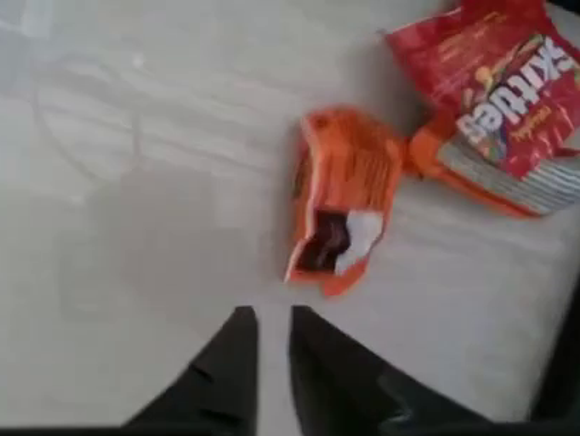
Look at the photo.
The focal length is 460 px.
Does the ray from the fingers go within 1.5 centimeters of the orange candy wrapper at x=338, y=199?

no

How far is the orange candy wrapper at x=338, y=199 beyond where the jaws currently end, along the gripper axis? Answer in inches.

approximately 2.4 inches

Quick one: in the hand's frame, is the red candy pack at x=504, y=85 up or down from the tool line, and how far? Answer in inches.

up 2.2 inches

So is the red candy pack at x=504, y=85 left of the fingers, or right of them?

right

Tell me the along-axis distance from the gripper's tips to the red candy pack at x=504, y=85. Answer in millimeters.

approximately 81 millimeters

